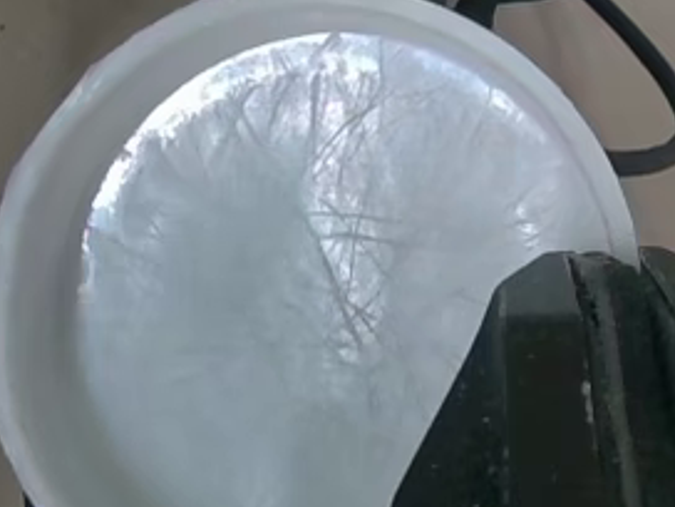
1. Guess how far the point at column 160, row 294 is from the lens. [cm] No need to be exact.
11
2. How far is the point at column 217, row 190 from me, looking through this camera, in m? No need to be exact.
0.11
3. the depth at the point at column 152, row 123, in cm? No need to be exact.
11
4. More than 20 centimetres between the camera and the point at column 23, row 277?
nope
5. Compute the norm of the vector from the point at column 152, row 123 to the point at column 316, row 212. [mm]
20
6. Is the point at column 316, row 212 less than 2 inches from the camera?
nope
